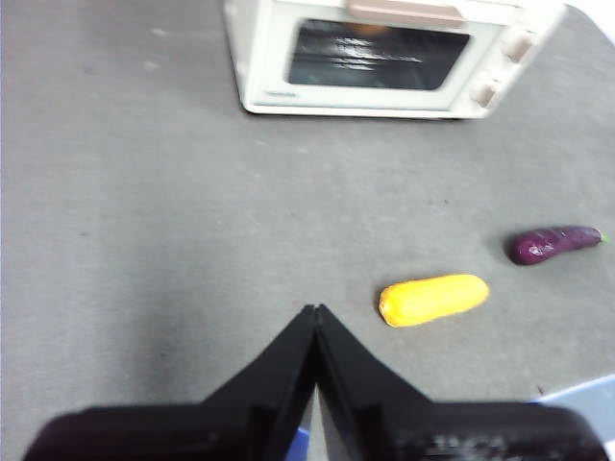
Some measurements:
From where the picture was taken, the point at [14, 293] is about 15.4 in away.
Of the point at [597, 364] and the point at [251, 372], the more distant from the viewpoint is the point at [597, 364].
Comparing the point at [155, 399] with the point at [258, 202], the nearer to the camera is the point at [155, 399].
The camera is separated from the point at [436, 205] by 22.5 in.
The distance between the lens and the point at [141, 194] is 18.7 in.
